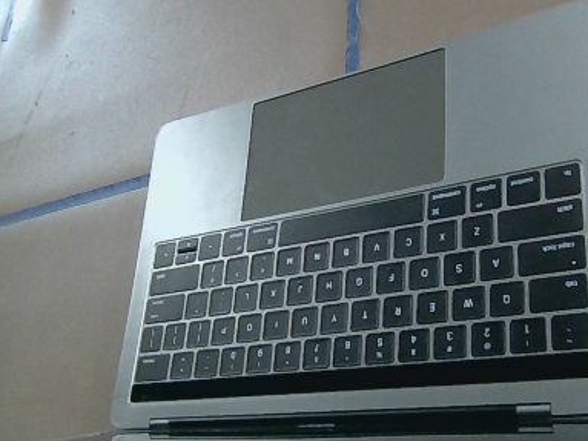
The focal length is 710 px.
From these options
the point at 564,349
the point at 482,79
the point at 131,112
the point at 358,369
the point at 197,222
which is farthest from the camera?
the point at 131,112

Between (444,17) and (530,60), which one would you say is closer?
(530,60)

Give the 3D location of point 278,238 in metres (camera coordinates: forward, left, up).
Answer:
(0.423, 0.009, -0.011)

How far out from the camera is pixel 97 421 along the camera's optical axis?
462 millimetres

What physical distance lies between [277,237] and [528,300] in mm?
160

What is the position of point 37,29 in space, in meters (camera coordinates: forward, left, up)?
(0.709, 0.241, 0.179)

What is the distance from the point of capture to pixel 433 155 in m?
0.383

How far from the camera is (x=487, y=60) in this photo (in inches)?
15.24

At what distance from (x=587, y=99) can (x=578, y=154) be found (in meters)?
0.030

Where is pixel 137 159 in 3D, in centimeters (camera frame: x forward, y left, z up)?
(54.5, 11.6, 4.5)

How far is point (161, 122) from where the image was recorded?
0.546m

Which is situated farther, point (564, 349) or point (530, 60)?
point (530, 60)

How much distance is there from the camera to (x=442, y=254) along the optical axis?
1.166 feet

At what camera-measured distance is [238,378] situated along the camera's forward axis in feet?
1.307

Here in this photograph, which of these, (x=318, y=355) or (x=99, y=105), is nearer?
(x=318, y=355)

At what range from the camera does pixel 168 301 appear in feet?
1.491

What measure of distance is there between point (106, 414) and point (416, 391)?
0.733 ft

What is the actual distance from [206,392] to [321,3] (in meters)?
0.269

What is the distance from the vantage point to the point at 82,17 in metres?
0.670

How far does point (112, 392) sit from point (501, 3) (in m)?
0.338

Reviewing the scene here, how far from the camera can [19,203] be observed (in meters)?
0.613

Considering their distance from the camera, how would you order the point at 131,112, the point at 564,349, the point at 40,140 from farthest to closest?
the point at 40,140 → the point at 131,112 → the point at 564,349

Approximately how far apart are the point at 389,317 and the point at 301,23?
235 millimetres
